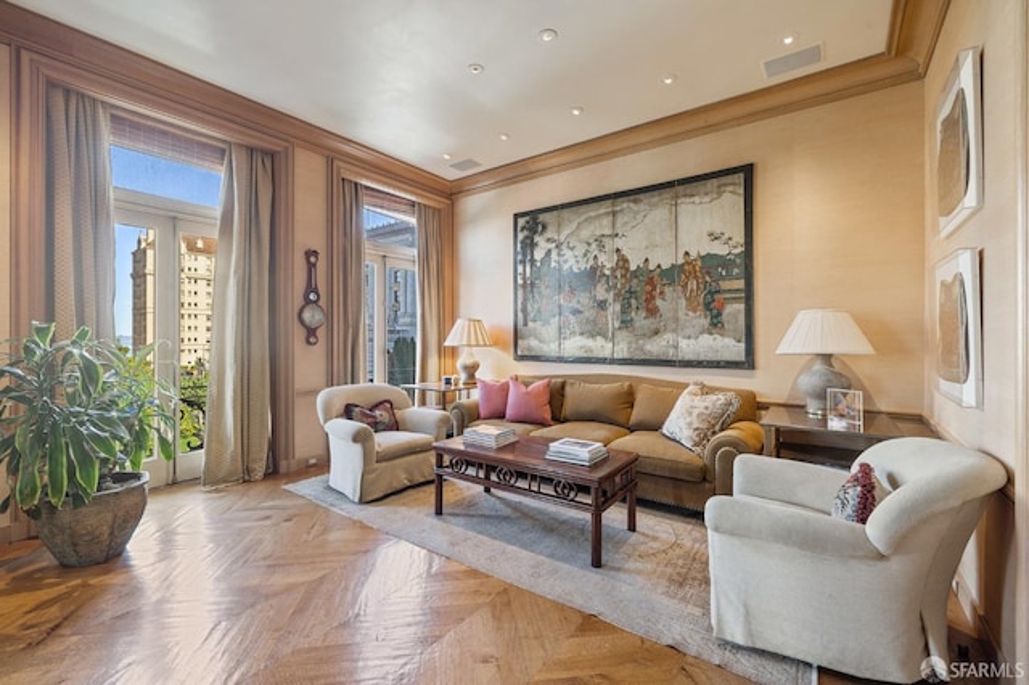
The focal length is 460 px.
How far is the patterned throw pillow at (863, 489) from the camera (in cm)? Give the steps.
Edge pixels: (872, 466), (834, 517)
True size ≈ 25.7 cm
Size in the image = √((872 - 834)² + (517 - 466)²) = 64 px
Depth = focal length × true size / size in the image = 460 × 25.7 / 64 = 184.7 cm
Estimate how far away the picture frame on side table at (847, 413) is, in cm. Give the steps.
Edge pixels: (844, 388), (844, 431)
True size ≈ 27.0 cm
Size in the image = 431 - 388 = 43 px
Depth = focal length × true size / size in the image = 460 × 27.0 / 43 = 288.8 cm
